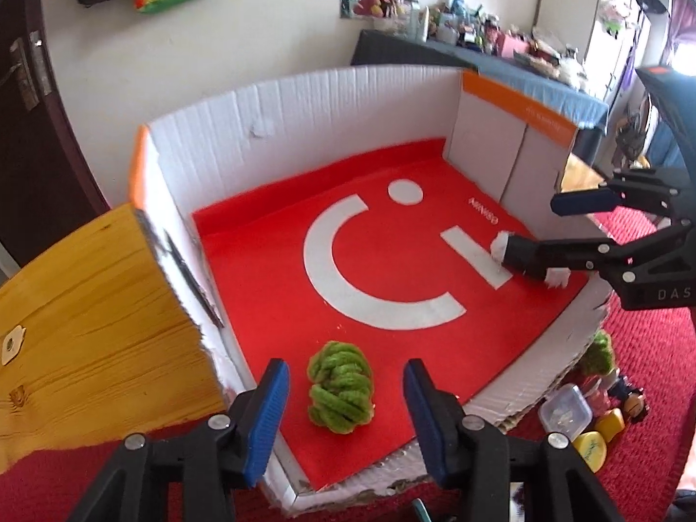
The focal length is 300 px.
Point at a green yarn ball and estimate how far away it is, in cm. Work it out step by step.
Pixel: (338, 371)
Endpoints: (311, 388), (373, 387)
Size in pixels = √((373 - 311)² + (388 - 387)²) = 62 px
Real size ≈ 2.8 cm
Depth = focal length · real size / size in pixels = 300 · 2.8 / 62 = 13.5 cm
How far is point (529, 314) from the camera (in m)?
0.181
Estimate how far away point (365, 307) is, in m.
0.188
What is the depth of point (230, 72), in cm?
87.8
